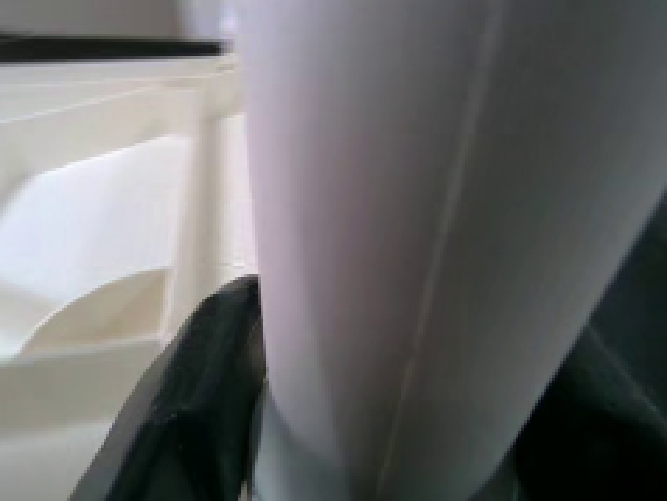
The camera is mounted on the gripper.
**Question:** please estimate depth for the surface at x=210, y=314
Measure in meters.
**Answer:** 0.065 meters

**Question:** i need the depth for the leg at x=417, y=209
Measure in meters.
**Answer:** 0.049 meters

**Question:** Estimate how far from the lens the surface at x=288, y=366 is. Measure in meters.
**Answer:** 0.058 meters

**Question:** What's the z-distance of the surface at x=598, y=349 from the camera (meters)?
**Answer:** 0.060 meters

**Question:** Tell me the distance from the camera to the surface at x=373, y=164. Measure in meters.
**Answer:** 0.048 meters

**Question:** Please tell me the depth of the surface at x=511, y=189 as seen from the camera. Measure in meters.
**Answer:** 0.048 meters

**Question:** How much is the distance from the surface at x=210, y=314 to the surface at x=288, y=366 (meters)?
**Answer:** 0.016 meters

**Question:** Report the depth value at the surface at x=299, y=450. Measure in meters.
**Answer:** 0.060 meters

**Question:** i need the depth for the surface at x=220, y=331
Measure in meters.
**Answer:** 0.062 meters

